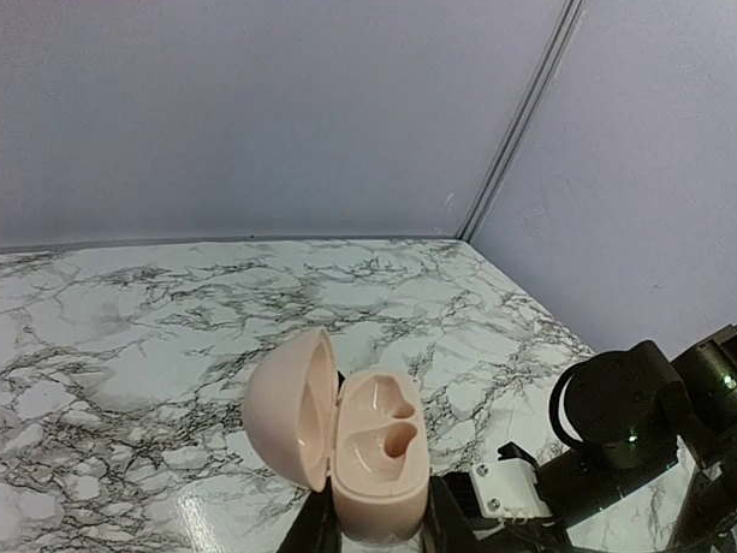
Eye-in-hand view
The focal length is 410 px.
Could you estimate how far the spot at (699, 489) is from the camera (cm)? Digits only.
42.3
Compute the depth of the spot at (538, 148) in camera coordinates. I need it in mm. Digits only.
832
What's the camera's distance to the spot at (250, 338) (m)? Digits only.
0.441
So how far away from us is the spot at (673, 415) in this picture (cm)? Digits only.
18.0
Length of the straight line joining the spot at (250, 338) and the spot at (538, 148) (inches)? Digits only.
29.1
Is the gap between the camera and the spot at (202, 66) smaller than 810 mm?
yes
